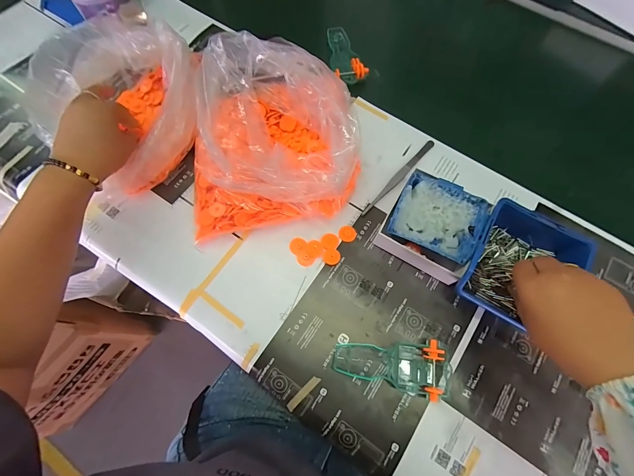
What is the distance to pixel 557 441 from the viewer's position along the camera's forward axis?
0.319 meters

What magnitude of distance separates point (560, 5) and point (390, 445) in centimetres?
82.0

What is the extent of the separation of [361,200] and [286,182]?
0.417 feet

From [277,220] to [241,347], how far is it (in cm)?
15.7

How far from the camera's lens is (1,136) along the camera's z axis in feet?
1.401

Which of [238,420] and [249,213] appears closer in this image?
[249,213]

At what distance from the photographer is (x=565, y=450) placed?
1.036 ft

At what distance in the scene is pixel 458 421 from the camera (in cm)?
32.1

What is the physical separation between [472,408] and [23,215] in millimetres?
494

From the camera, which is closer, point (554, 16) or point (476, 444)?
point (476, 444)

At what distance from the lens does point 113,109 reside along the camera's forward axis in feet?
1.149

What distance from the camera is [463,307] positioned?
362 millimetres

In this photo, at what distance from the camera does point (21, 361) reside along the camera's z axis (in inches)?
11.31

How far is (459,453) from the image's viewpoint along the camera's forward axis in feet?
1.024

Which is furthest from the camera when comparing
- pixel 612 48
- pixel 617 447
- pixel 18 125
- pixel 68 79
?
pixel 612 48

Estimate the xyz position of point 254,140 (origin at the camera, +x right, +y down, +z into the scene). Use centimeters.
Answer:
(-8.1, -12.6, 38.9)

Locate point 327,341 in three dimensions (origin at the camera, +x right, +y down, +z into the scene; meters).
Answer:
(0.013, 0.120, 0.349)

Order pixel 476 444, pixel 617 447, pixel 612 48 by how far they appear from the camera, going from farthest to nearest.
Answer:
pixel 612 48 > pixel 476 444 > pixel 617 447

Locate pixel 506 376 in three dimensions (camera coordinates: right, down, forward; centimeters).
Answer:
(21.4, 15.6, 33.7)

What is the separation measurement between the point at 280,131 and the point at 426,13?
601 mm

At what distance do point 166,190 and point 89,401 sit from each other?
907 mm

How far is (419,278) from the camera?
37.3 centimetres

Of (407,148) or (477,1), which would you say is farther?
(477,1)
